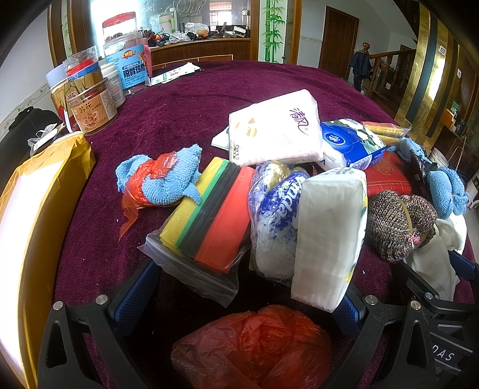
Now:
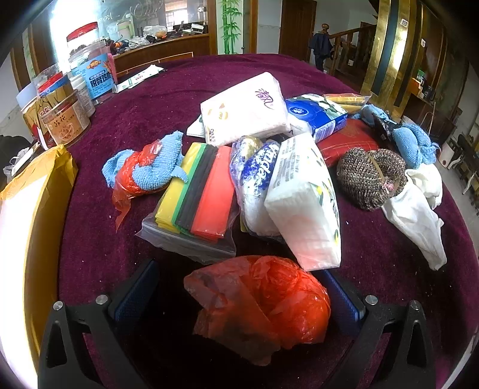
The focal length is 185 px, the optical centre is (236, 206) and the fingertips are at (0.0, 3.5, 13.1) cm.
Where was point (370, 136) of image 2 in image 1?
[404, 174]
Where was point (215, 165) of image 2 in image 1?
[235, 188]
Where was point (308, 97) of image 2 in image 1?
[346, 123]
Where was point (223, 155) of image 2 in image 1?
[245, 178]
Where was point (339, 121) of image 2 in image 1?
[376, 156]
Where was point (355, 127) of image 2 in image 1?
[390, 163]
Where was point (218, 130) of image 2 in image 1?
[244, 148]
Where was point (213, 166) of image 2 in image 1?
[232, 188]
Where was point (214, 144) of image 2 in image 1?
[237, 163]
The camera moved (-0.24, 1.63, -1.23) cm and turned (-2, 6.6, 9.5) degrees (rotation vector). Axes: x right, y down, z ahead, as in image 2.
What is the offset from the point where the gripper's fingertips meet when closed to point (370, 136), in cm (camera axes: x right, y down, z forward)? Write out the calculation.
In image 1: (404, 174)
Lens distortion: too large to triangulate
Depth by eye ≈ 16.7 cm
Right of the camera ≈ 16.2 cm
Down from the camera ≈ -8.5 cm
From the fingertips = (right, down, depth) − fingertips = (16.2, -8.5, 16.7) − (0.0, 3.5, 13.1) = (16.2, -12.0, 3.6) cm
Between the fingers? no
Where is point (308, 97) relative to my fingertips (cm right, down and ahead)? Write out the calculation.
In image 1: (346, 123)
Lens distortion: too large to triangulate
Depth by eye ≈ 15.6 cm
Right of the camera ≈ 7.4 cm
Down from the camera ≈ -11.3 cm
From the fingertips = (right, down, depth) − fingertips = (7.4, -11.3, 15.6) − (0.0, 3.5, 13.1) = (7.4, -14.8, 2.5) cm
Between the fingers? no
